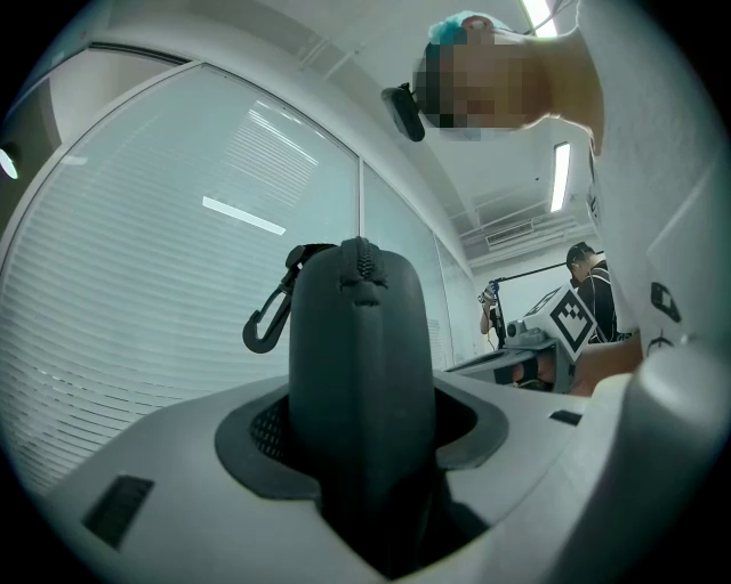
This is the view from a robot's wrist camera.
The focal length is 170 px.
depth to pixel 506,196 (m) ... 2.34
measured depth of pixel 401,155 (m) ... 1.81
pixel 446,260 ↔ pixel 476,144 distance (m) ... 1.65
